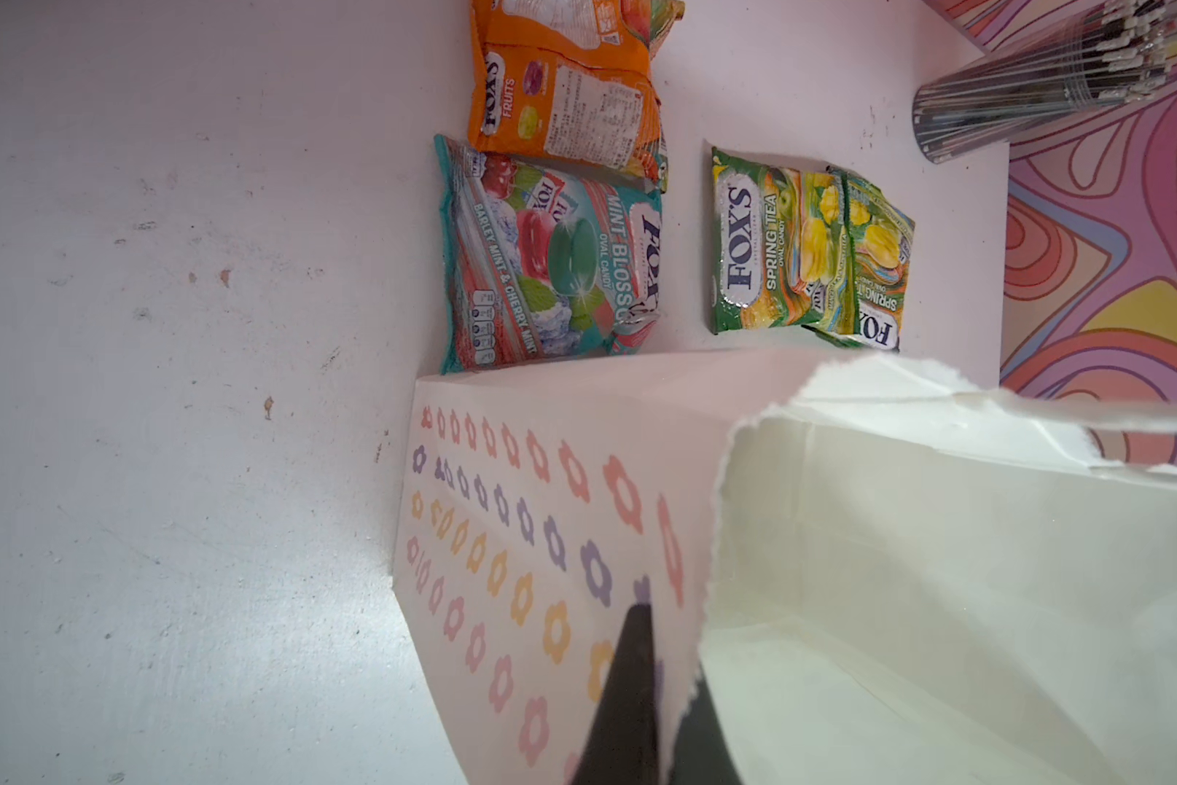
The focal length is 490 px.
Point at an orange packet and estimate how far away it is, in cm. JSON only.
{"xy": [565, 30], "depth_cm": 29.5}
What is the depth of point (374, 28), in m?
0.28
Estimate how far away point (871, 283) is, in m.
0.47
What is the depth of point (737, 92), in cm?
41.5
